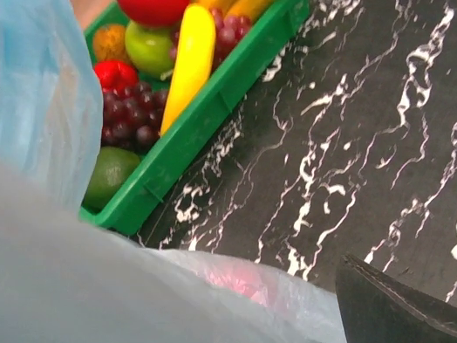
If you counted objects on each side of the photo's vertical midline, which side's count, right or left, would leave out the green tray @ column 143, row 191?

right

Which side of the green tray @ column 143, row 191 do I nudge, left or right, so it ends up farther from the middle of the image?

right

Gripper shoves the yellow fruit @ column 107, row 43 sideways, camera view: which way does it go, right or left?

left

